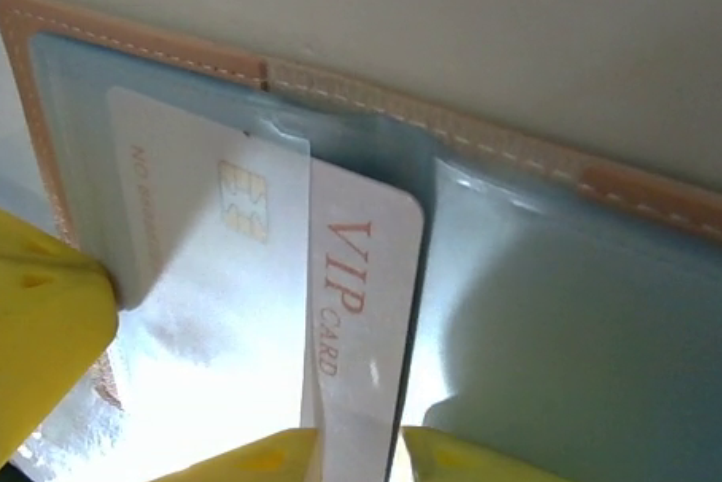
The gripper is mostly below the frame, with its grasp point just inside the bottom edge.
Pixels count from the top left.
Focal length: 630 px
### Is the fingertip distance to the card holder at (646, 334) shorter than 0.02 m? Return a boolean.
false

